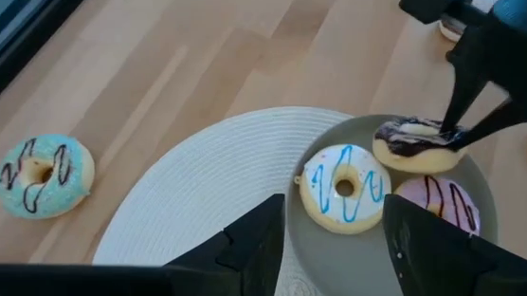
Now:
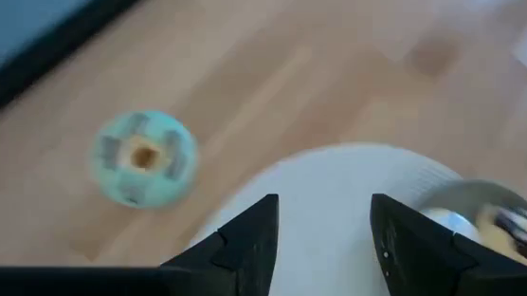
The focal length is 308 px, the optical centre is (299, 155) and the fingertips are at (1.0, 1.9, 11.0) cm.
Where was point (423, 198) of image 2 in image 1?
[315, 145]
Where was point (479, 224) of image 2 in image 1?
[373, 148]
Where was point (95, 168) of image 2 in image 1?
out of view
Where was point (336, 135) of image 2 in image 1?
[223, 111]
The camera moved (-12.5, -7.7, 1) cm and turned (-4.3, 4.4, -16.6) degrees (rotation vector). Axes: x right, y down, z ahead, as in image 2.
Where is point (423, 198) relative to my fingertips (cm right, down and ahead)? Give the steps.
Same point in image 1: (315, 145)
Lens distortion: small
With the camera's turn undone = (315, 145) rotated by (4.3, -4.4, 16.6) degrees = (297, 124)
Shift in x = 297 - 423 = -126 px
Pixels from centre = 297 - 299 = -2 px
Depth = (focal length · move right - pixels from centre · move ahead) / shift = (308 · (-12.5) - (-2) · 1) / (-126) = (-3850 - (-2)) / (-126) = -3848 / (-126) = 30.5 cm
Right of the camera = (x - centre x) · depth / focal length = (423 - 299) · 30.5 / 308 = 12.3 cm
Down from the camera = (y - centre y) · depth / focal length = (198 - 155) · 30.5 / 308 = 4.3 cm
From the fingertips = (right, down, depth) - fingertips = (12.3, 4.3, 30.5) - (1.0, 1.9, 11.0) = (11.3, 2.4, 19.5) cm
Between the fingers? no
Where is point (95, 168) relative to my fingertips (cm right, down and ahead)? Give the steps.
Same point in image 1: out of view, so can't triangulate
Estimated depth ≈ 24.3 cm
Right of the camera ≈ -16.3 cm
Down from the camera ≈ 1.0 cm
From the fingertips = (right, down, depth) - fingertips = (-16.3, 1.0, 24.3) - (1.0, 1.9, 11.0) = (-17.3, -0.9, 13.3) cm
Between the fingers? no
